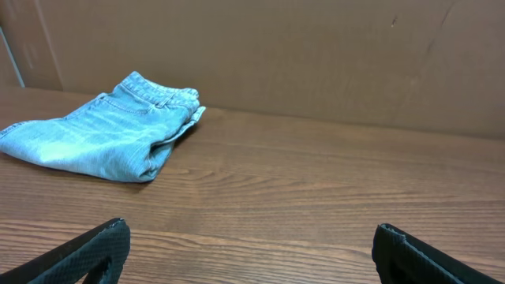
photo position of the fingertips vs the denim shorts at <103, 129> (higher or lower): lower
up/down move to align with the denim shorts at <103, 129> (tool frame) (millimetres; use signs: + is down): 94
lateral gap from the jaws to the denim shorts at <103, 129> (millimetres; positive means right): -248
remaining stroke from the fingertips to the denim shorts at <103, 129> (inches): 12.5
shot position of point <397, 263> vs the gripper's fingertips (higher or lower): lower
